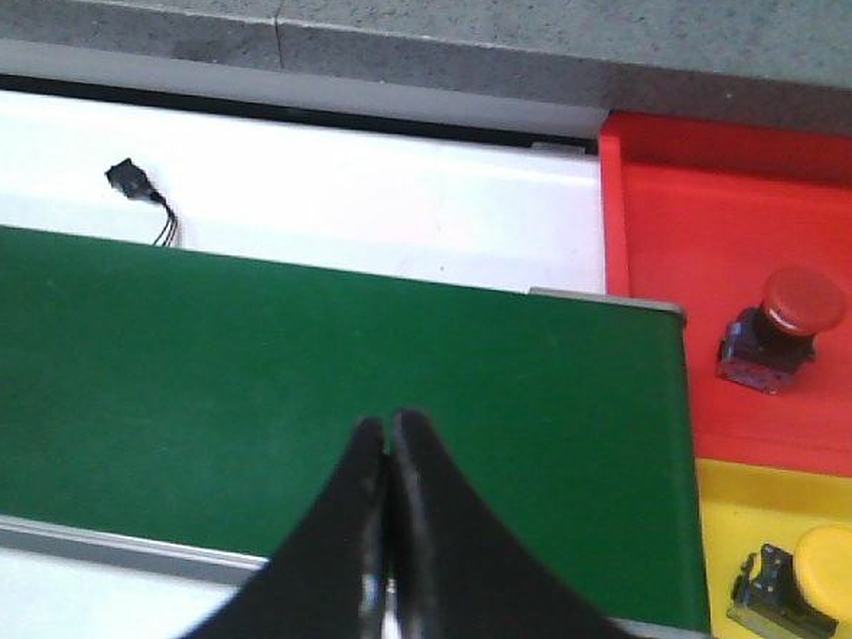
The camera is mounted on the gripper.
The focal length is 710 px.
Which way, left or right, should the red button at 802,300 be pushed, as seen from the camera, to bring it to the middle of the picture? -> left
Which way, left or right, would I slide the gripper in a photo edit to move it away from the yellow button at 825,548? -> left
